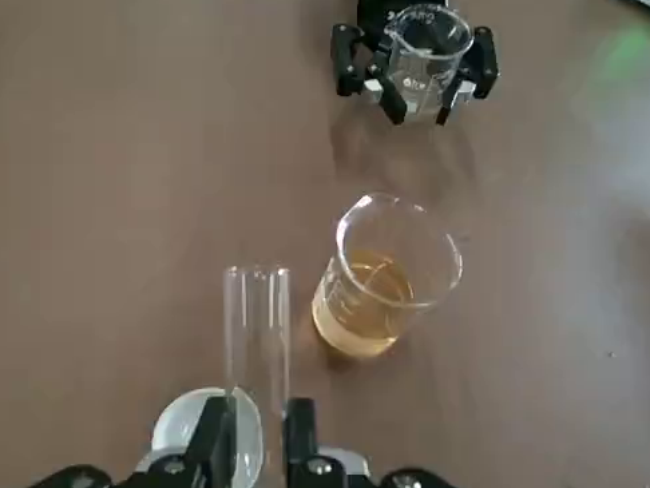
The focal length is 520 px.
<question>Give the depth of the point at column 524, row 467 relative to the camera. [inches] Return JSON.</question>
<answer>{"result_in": 14.3}</answer>
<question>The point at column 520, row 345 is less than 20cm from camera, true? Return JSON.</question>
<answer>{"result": false}</answer>
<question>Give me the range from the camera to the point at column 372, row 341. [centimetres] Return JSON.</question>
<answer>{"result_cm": 35.3}</answer>
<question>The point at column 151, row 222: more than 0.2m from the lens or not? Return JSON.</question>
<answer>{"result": true}</answer>
